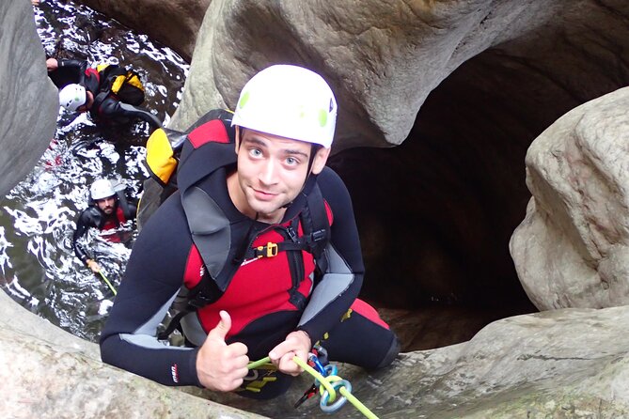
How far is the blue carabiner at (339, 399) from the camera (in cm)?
148.9
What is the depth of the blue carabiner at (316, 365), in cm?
169.0
